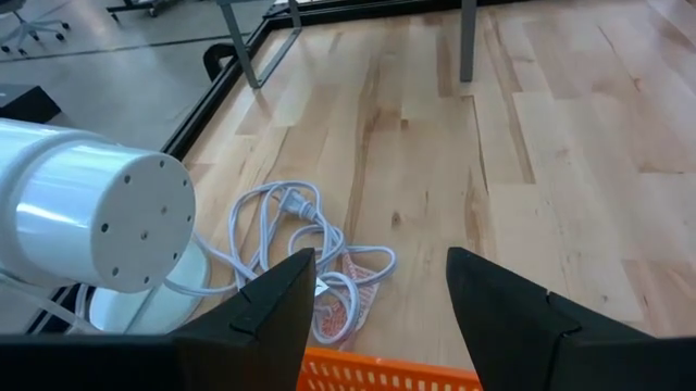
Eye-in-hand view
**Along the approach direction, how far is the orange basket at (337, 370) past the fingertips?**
58 millimeters

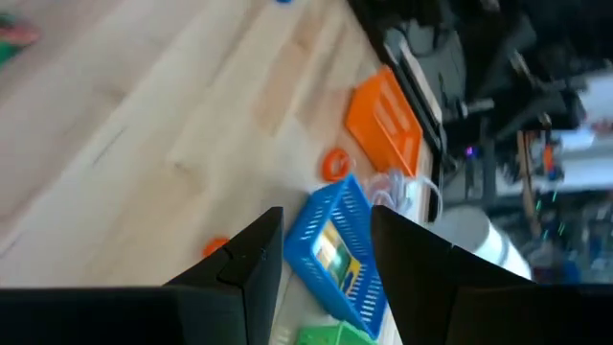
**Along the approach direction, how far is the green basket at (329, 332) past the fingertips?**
131 millimeters

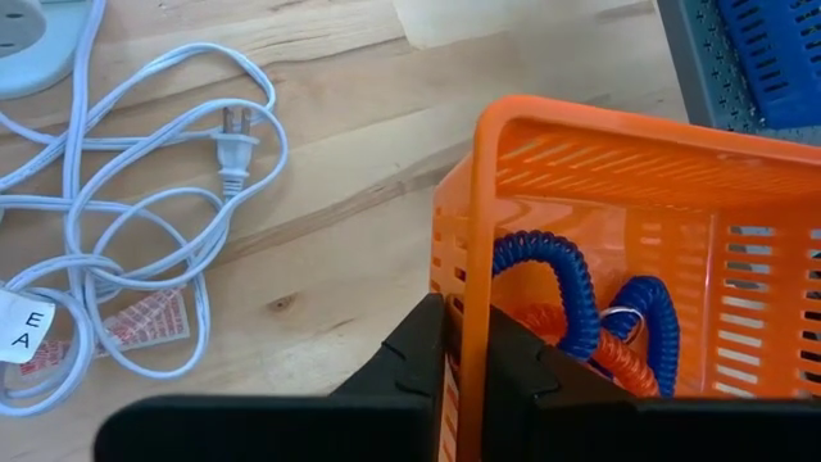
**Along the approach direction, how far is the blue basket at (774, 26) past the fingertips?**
140 millimeters

